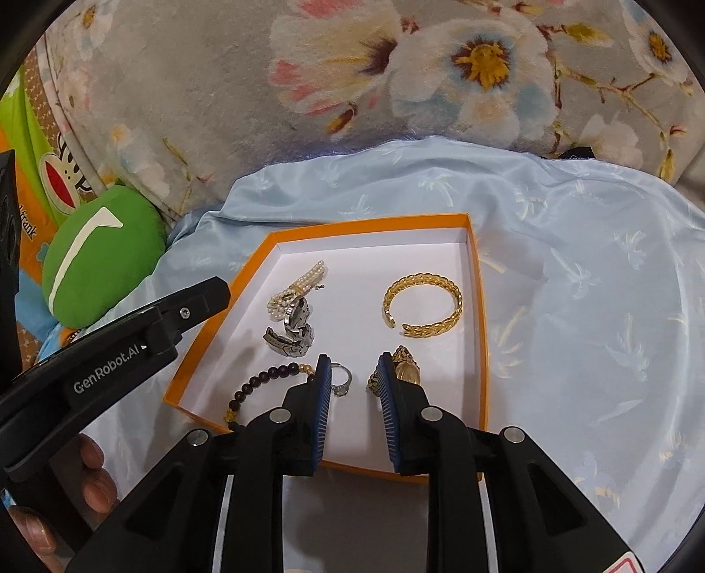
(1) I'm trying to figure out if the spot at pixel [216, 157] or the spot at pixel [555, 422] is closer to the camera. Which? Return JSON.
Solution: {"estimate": "spot at pixel [555, 422]"}
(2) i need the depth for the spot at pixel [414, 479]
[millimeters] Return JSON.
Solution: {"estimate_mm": 112}
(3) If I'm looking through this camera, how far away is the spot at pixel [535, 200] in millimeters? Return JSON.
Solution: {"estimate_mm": 214}
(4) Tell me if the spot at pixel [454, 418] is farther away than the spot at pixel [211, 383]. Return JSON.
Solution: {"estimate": false}
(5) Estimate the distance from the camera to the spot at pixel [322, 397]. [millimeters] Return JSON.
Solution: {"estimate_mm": 89}
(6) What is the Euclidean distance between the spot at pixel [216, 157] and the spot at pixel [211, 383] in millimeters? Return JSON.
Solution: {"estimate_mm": 355}
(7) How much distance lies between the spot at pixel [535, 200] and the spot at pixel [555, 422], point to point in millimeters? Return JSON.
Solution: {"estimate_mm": 205}
